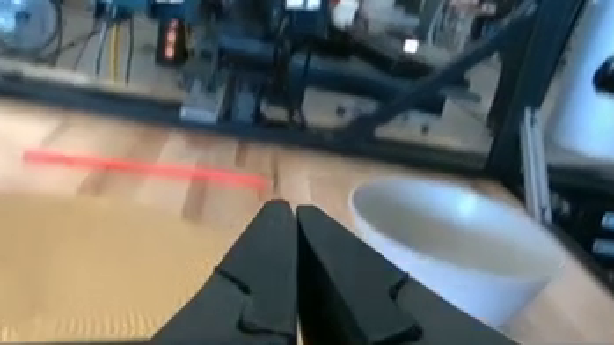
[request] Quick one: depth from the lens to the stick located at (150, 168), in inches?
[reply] 17.4
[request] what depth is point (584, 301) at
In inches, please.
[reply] 16.0
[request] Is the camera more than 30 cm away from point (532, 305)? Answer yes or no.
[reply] yes
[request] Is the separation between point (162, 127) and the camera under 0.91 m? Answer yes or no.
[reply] yes
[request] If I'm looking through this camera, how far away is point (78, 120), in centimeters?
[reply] 48.8
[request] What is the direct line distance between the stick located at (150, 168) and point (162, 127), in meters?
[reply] 0.081
